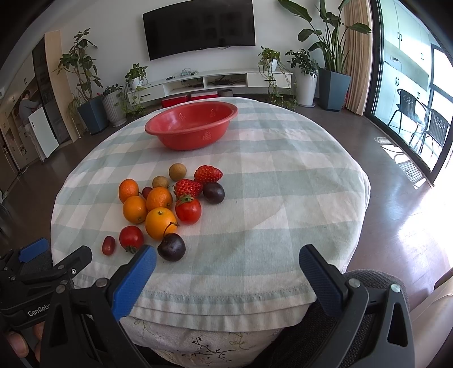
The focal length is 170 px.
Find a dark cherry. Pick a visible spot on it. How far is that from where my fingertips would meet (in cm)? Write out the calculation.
Where the fingertips would meet: pixel (228, 244), depth ≈ 12.9 cm
Dark cherry: pixel (171, 247), depth ≈ 16.4 cm
Ahead = object depth − fingertip depth = 16.4 − 12.9 = 3.5 cm
Right of the fingertips ≈ -5.7 cm
Down from the fingertips ≈ 1.5 cm
Total distance = √(ahead² + right² + down²) = √(3.5² + (-5.7)² + 1.5²) = 6.9 cm
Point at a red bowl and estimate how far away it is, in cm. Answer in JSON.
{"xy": [191, 129], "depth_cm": 26.2}
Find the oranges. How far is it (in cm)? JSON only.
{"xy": [160, 223], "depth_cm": 17.8}
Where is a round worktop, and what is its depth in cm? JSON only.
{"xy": [283, 175], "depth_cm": 25.9}
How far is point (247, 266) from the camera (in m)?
0.166
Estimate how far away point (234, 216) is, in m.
0.214
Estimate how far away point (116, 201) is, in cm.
25.0
